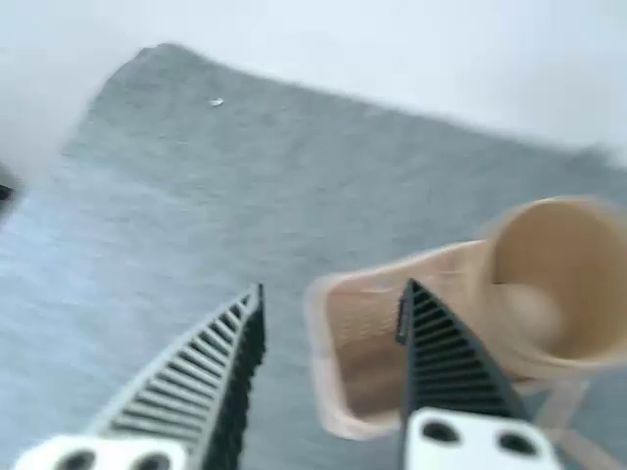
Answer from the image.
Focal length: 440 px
the spot at pixel (96,175) range from camera: 434 mm
camera-to-spot at pixel (621,201) distance: 378 mm
the spot at pixel (91,179) distance from lens: 432 mm
the spot at pixel (557,442) distance from viewpoint: 316 mm
range the spot at pixel (403,173) to the spot at pixel (91,179): 299 mm
